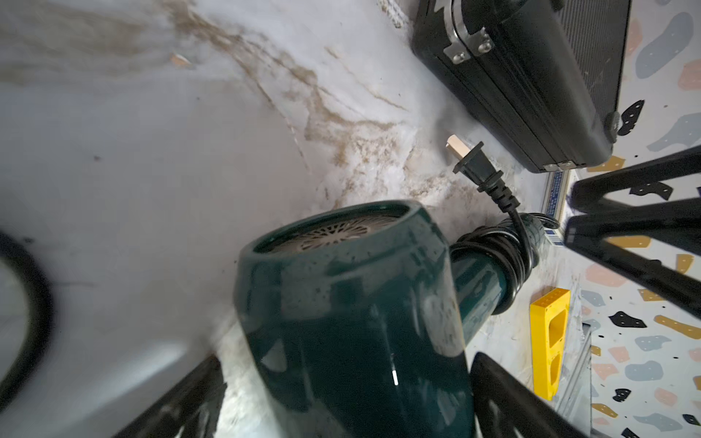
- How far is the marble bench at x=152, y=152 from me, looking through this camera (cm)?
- Estimated at 8.0cm.
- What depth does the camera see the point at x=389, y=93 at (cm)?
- Its depth is about 13.9cm.
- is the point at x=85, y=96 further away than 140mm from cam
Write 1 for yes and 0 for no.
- 0
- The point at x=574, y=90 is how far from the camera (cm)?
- 14.8cm from the camera.
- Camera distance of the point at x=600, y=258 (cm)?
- It's 11.7cm away.
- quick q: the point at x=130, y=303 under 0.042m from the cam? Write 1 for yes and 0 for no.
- 0
